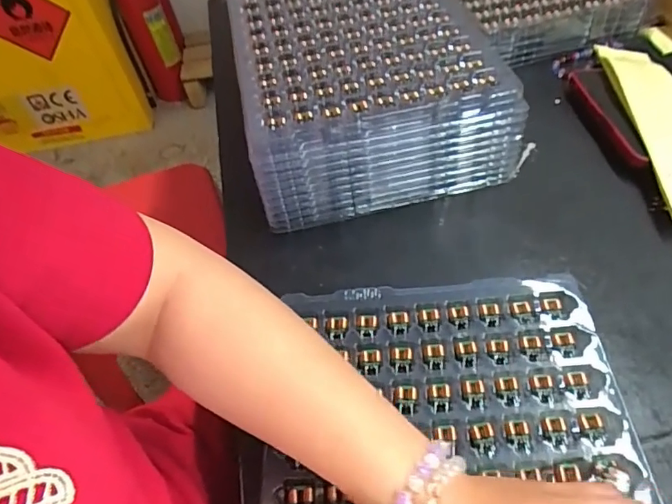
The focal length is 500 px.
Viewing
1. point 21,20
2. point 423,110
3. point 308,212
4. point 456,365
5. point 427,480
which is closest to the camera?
point 427,480

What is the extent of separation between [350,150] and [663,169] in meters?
0.287

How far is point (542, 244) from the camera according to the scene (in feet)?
1.543

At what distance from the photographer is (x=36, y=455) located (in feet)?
0.625

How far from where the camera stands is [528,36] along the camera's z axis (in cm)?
58.1

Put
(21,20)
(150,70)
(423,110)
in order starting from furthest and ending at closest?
(150,70) → (21,20) → (423,110)

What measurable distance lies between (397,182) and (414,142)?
0.146 feet

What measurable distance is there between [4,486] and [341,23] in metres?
0.493

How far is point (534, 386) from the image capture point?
1.119 ft

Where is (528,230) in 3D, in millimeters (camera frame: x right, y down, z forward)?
(190, -22, 484)

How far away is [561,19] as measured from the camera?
23.25 inches

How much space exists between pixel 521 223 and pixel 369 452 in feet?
1.041

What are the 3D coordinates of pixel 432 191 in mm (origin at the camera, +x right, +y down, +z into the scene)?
(93, -58, 478)

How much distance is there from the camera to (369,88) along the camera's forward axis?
45.1 centimetres

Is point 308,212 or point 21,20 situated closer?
point 308,212

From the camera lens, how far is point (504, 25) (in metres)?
0.580

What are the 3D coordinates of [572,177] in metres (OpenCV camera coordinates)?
(0.239, -0.075, 0.490)

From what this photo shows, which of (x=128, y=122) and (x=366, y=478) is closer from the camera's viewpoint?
(x=366, y=478)

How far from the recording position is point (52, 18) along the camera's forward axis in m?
1.604

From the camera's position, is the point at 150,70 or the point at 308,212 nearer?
the point at 308,212

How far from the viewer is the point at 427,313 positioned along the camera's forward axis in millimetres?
389

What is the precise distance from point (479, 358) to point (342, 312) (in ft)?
0.358

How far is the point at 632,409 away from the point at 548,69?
42.5cm
